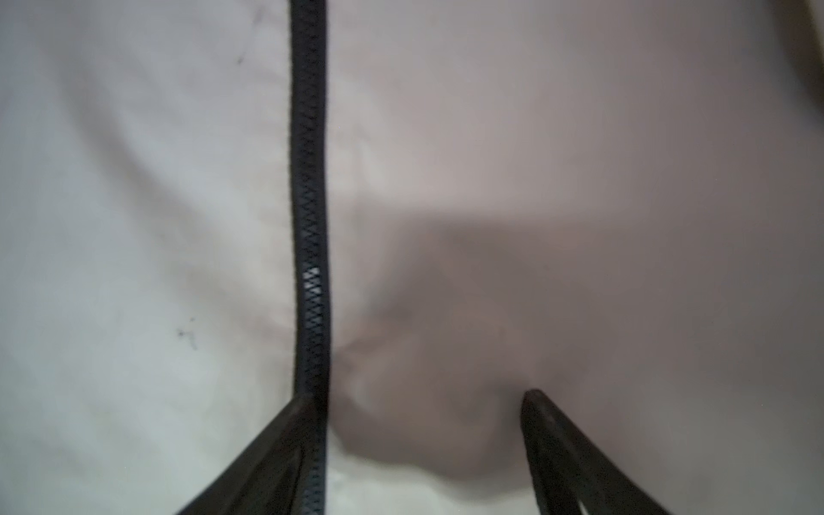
Prompt: How far laterally do the gripper fingers have to travel to be aligned with the short black strip at (x=307, y=165)? Measure in cm. Answer in JSON. Use signs: + is left.
Response: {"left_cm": 3.5}

Prompt: The short black strip at (x=307, y=165) — depth? Measure in cm. Answer in JSON.
Response: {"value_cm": 9.4}

